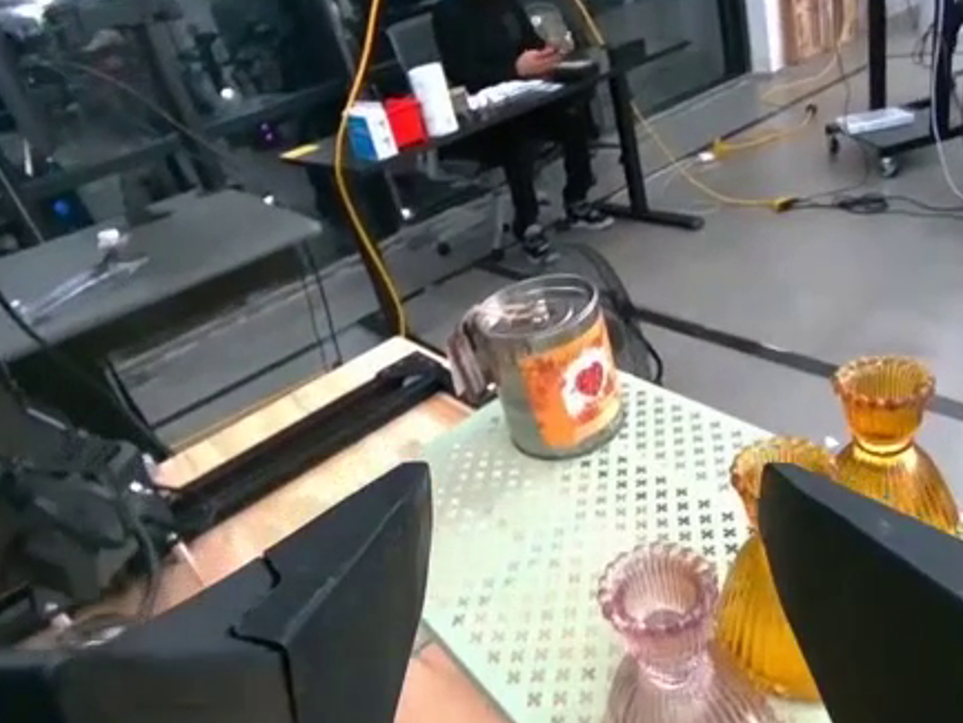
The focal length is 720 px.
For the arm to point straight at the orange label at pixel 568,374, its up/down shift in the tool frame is 0.097m down.
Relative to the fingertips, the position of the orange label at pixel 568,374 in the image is higher.
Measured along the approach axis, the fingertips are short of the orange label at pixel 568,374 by 0.293m.
